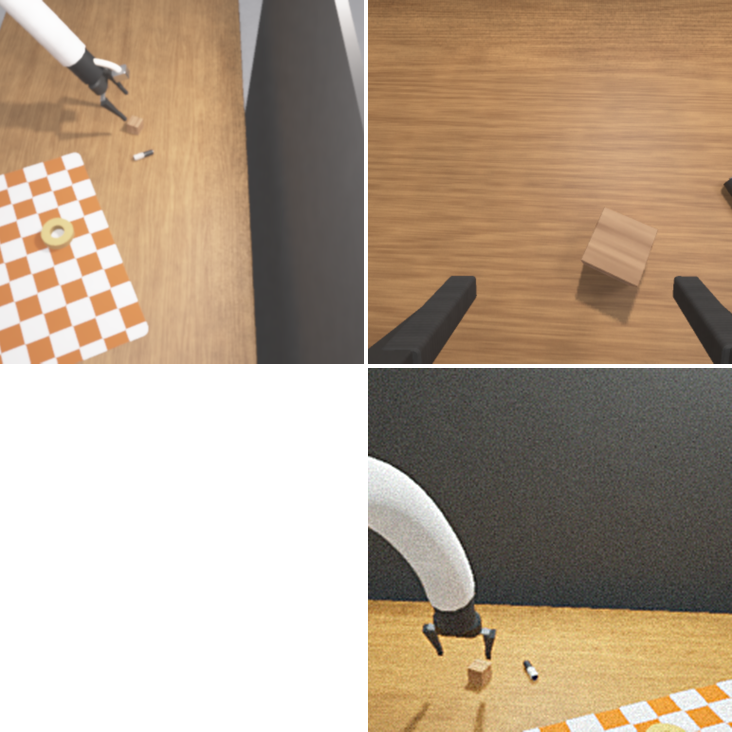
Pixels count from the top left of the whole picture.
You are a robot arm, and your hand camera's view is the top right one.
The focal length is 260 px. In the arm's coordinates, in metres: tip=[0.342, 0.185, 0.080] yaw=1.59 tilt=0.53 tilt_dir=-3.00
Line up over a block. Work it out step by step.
Block: pixel (619, 247)
Spot straight below the gripper: (584, 285)
Error right in the image ≈ 0.020 m
Error up in the image ≈ 0.019 m
Image right, in the arm's axes = (cos(yaw), sin(yaw)) = (cos(1.59), sin(1.59)) = (-0.019, 1.000)
Image up, in the arm's axes = (-sin(yaw), cos(yaw)) = (-1.000, -0.019)
Move = error right · image right + error up · image up = 0.020 · (-0.019, 1.000) + 0.019 · (-1.000, -0.019) = (-0.019, 0.020) m
Target = tip + move = (0.342, 0.185) + (-0.019, 0.020) = (0.323, 0.205) m
Distance to move = √((-0.019)² + 0.020²) = 0.028 m
Lined up to begin with (within 0.02 m)? 0.028 ≥ 0.02, so no
